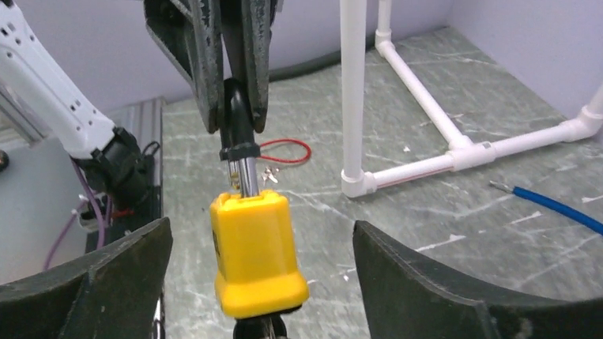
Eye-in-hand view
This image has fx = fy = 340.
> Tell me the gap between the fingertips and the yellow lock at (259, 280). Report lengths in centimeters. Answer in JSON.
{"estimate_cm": 4.6}
